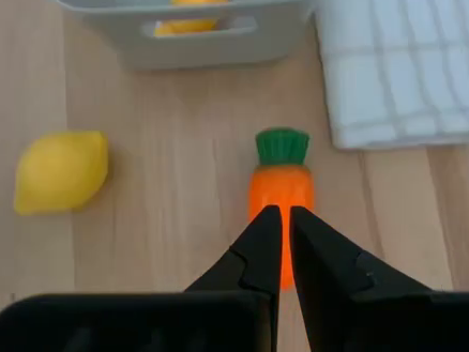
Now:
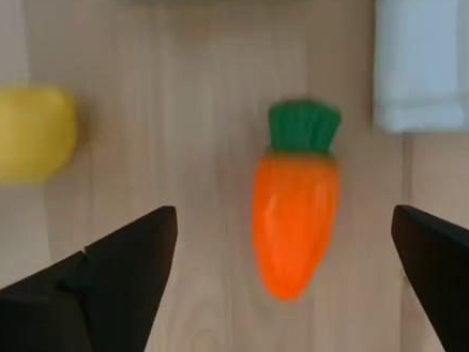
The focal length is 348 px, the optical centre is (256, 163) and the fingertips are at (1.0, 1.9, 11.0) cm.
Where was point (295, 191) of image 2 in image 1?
[281, 191]
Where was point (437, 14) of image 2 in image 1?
[364, 68]
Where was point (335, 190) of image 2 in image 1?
[311, 191]
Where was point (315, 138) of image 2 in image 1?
[292, 153]
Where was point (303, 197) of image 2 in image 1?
[286, 194]
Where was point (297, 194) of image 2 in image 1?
[282, 192]
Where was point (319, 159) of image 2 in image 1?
[297, 167]
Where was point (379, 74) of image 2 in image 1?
[332, 109]
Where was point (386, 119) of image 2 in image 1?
[341, 138]
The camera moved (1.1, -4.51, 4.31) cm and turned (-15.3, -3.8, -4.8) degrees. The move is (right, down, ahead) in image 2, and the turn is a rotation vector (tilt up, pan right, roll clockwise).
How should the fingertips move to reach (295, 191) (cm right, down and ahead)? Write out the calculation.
Match in image 1: (281, 191)
Lens distortion: small
Without the rotation = (281, 191) rotated by (15.3, 3.8, 4.8) degrees = (306, 100)
Parallax in y = 100 - 191 = -91 px
Pixels from centre = 100 - 163 = -63 px
Depth = (focal length · move down - pixels from centre · move ahead) / parallax = (348 · (-4.51) - (-63) · 4.31) / (-91) = (-1569.48 - (-271.53)) / (-91) = -1297.95 / (-91) = 14.3 cm
Right of the camera = (x - centre x) · depth / focal length = (295 - 256) · 14.3 / 348 = 1.6 cm
Down from the camera = (y - centre y) · depth / focal length = (191 - 163) · 14.3 / 348 = 1.2 cm
From the fingertips = (right, down, depth) - fingertips = (1.6, 1.2, 14.3) - (1.0, 1.9, 11.0) = (0.6, -0.7, 3.3) cm
Between the fingers? no
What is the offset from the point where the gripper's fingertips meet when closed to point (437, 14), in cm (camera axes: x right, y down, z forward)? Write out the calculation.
Match in image 1: (364, 68)
Lens distortion: small
Without the rotation = (364, 68) rotated by (15.3, 3.8, 4.8) degrees = (418, -34)
Parallax in y = -34 - 14 = -48 px
Pixels from centre = -34 - 163 = -197 px
Depth = (focal length · move down - pixels from centre · move ahead) / parallax = (348 · (-4.51) - (-197) · 4.31) / (-48) = (-1569.48 - (-849.07)) / (-48) = -720.41 / (-48) = 15.0 cm
Right of the camera = (x - centre x) · depth / focal length = (437 - 256) · 15.0 / 348 = 7.8 cm
Down from the camera = (y - centre y) · depth / focal length = (14 - 163) · 15.0 / 348 = -6.4 cm
From the fingertips = (right, down, depth) - fingertips = (7.8, -6.4, 15.0) - (1.0, 1.9, 11.0) = (6.8, -8.3, 4.0) cm
Between the fingers? no
